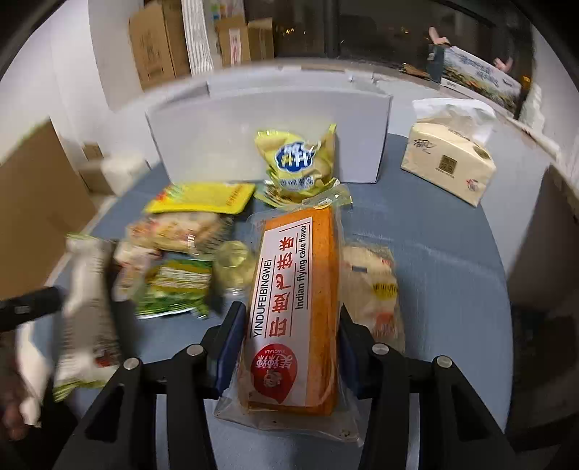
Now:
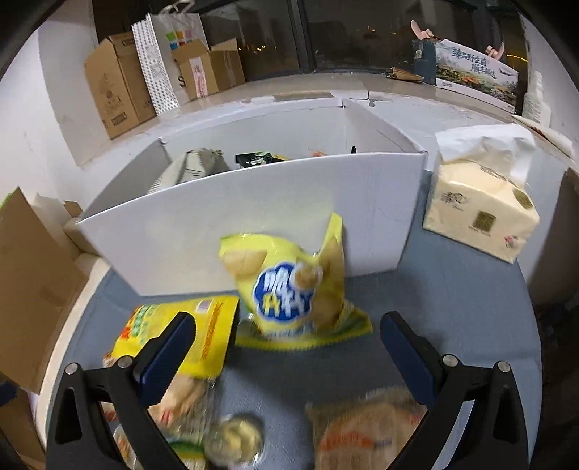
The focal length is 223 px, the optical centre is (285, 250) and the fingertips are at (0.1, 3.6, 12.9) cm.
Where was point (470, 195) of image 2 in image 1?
[436, 142]
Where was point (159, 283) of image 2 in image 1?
[195, 172]
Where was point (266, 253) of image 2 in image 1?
[286, 138]
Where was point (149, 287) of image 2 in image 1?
[184, 176]
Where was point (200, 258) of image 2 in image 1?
[235, 150]
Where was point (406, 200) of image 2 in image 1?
[379, 124]
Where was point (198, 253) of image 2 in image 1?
[235, 146]
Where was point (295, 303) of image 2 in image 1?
[302, 158]
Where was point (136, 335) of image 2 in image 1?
[174, 197]
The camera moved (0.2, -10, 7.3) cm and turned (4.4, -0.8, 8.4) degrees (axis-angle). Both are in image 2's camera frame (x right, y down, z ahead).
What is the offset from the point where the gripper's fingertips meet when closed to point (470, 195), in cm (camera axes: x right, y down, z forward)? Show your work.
In image 1: (436, 142)
Lens distortion: too large to triangulate
Estimated depth: about 15.4 cm
Right of the camera: about 17.8 cm
Down from the camera: about -5.3 cm
Offset = (right, down, depth) - fingertips = (17.8, -5.3, 15.4) - (0.1, 3.6, 12.9) = (17.7, -8.9, 2.5) cm
Between the fingers? no
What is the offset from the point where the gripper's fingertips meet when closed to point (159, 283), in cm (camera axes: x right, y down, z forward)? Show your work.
In image 1: (195, 172)
Lens distortion: too large to triangulate
Estimated depth: about 20.3 cm
Right of the camera: about -13.1 cm
Down from the camera: about 3.5 cm
Offset = (right, down, depth) - fingertips = (-13.1, 3.5, 20.3) - (0.1, 3.6, 12.9) = (-13.2, -0.1, 7.4) cm
Between the fingers? no
